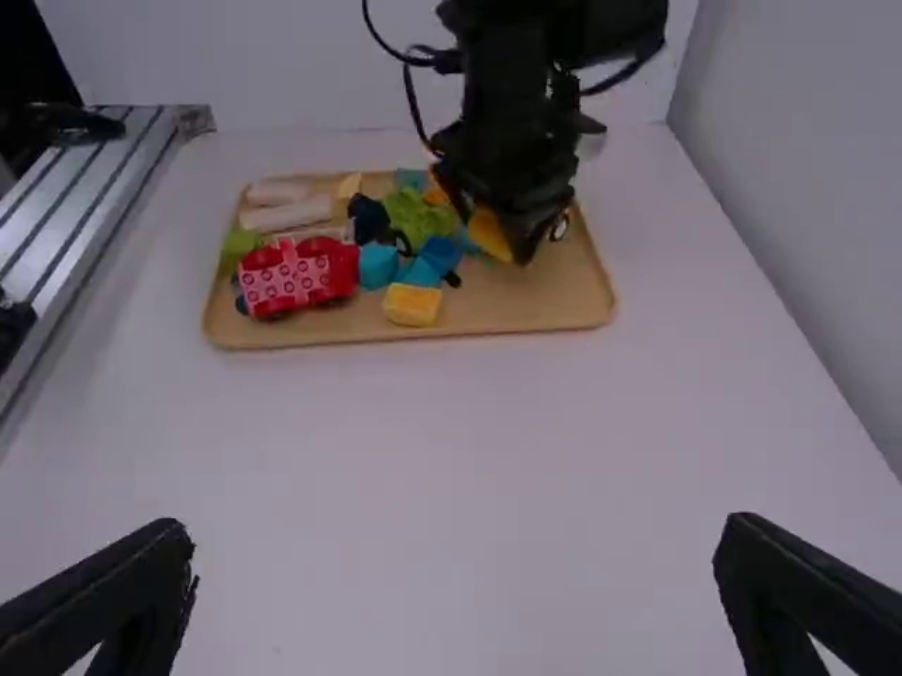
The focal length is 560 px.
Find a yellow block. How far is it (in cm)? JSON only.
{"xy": [409, 306], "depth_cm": 48.9}
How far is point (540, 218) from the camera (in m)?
0.447
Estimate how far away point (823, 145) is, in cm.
50.5
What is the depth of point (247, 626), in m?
0.335
